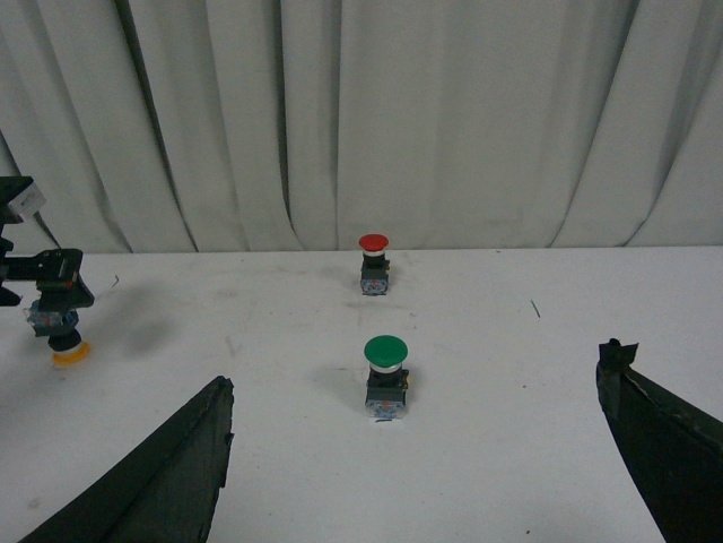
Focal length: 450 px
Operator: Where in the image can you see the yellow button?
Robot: (59, 328)
